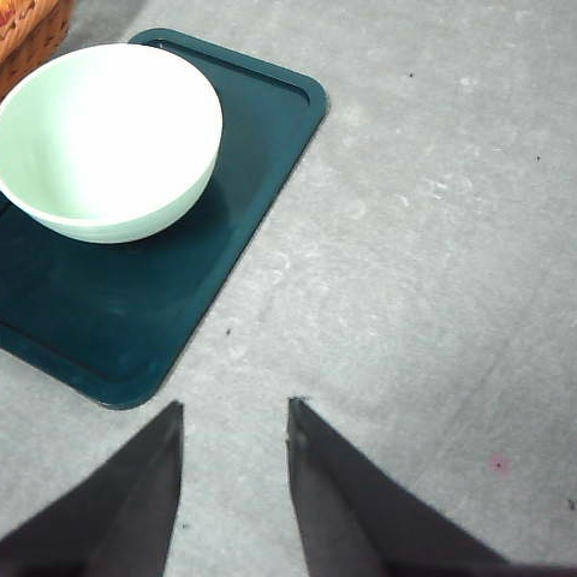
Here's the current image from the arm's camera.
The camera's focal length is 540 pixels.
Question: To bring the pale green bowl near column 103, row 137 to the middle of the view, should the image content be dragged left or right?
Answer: right

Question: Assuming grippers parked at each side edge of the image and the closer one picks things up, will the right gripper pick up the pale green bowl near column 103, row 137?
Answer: no

